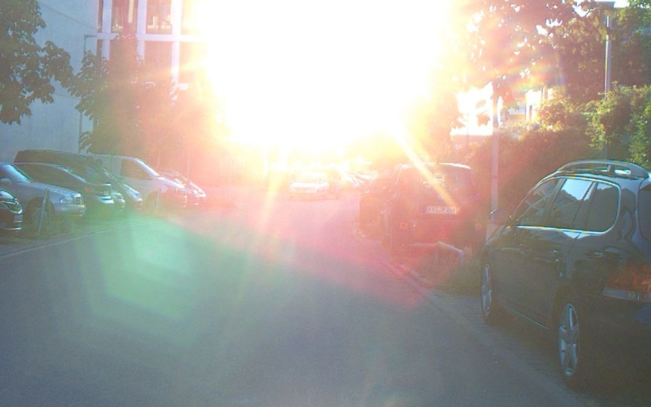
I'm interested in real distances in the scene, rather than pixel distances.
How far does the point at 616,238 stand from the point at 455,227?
10.1 meters

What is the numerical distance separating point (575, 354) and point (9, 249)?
11.7 metres

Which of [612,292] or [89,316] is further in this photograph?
[89,316]

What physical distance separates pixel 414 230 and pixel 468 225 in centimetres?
91

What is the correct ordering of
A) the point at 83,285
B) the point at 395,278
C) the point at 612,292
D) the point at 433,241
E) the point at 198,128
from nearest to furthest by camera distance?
the point at 612,292 → the point at 83,285 → the point at 395,278 → the point at 433,241 → the point at 198,128

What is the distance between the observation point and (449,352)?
8086 millimetres

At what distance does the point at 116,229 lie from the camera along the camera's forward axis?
960 inches

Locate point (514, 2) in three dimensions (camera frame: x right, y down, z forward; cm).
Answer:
(245, -251, 1288)

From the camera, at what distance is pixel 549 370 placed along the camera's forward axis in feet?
24.4

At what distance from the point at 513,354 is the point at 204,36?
215 feet

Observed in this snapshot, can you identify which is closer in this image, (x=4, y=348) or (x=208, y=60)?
(x=4, y=348)

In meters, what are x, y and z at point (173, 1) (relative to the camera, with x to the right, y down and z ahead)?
(-11.24, -14.32, 71.23)

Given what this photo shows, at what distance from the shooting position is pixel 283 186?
71996 mm

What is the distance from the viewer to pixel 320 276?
13406 millimetres

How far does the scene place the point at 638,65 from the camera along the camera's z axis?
3234 cm

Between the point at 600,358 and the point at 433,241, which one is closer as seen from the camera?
the point at 600,358

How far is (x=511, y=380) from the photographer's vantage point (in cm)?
719

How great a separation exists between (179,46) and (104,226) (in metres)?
48.0

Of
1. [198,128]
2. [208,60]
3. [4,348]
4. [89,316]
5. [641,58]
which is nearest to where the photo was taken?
[4,348]

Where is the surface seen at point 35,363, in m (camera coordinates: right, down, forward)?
(-2.19, 1.15, 7.26)

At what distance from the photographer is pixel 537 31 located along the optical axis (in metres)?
12.0

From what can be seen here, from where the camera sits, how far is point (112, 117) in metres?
31.1

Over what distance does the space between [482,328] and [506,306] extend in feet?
1.04
